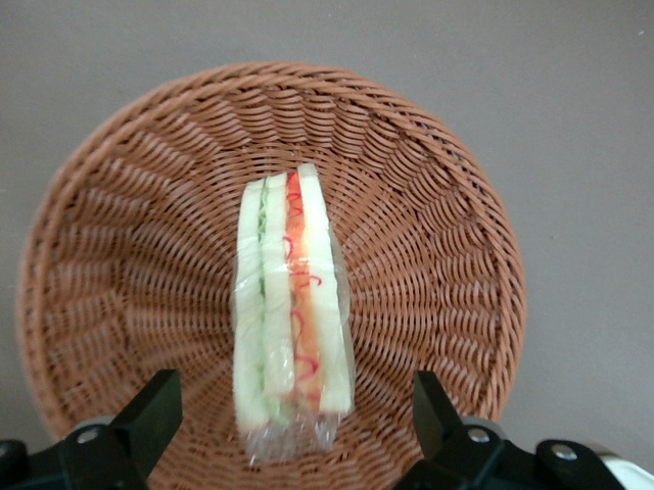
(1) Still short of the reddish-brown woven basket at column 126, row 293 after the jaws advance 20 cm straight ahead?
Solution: no
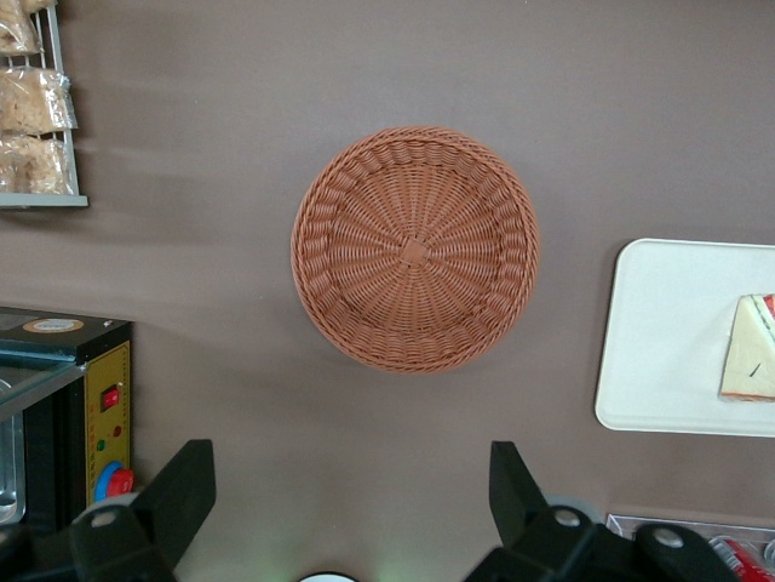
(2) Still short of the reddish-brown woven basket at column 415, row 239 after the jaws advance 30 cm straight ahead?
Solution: yes
